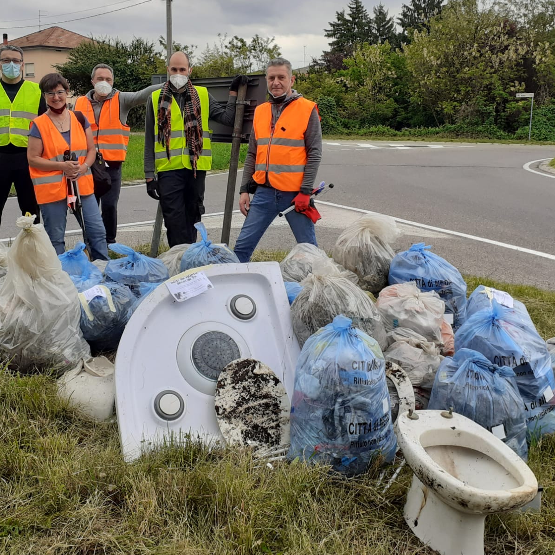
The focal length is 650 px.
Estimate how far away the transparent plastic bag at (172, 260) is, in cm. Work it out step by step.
Edge pixels: (162, 262), (191, 243)
Real size ≈ 24.2 cm
Size in pixels = √((191 − 162)² + (262 − 243)²) = 35 px
Distance = focal length × real size / size in pixels = 650 × 24.2 / 35 = 449.4 cm
